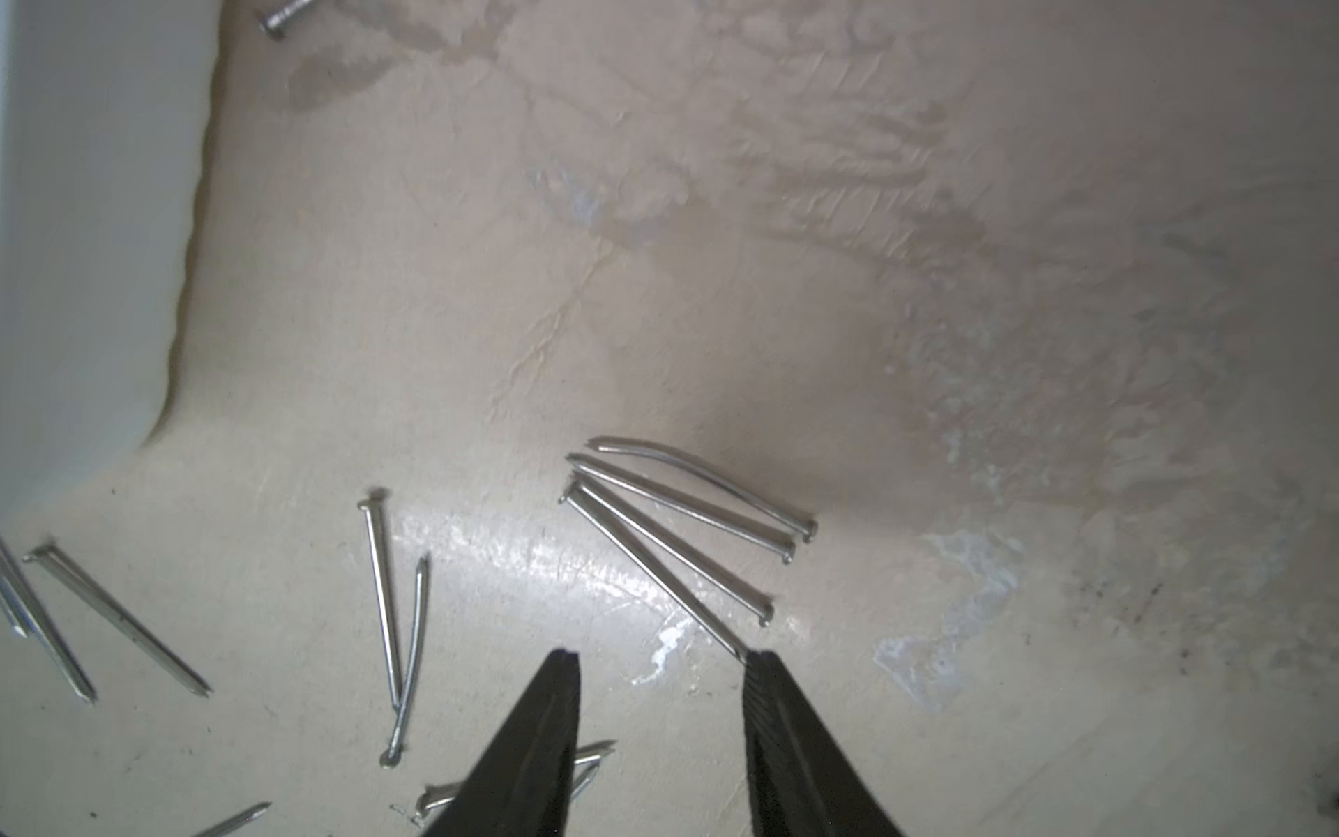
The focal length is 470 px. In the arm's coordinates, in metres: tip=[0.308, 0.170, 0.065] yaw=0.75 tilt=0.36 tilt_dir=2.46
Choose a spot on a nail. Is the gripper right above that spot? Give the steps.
Nail: at (699, 510)
Going straight down, the gripper lands at: (674, 563)
Error right in the image ≈ 0.007 m
Error up in the image ≈ 0.017 m
Image right, in the arm's axes = (cos(yaw), sin(yaw)) = (cos(0.75), sin(0.75)) = (0.732, 0.682)
Image up, in the arm's axes = (-sin(yaw), cos(yaw)) = (-0.682, 0.732)
Move = error right × image right + error up × image up = 0.007 × (0.732, 0.682) + 0.017 × (-0.682, 0.732) = (-0.006, 0.017) m
New position = tip + move = (0.308, 0.170) + (-0.006, 0.017) = (0.302, 0.187) m
Distance to move = √((-0.006)² + 0.017²) = 0.018 m
Lined up (within 0.02 m)? 0.018 < 0.02, so yes
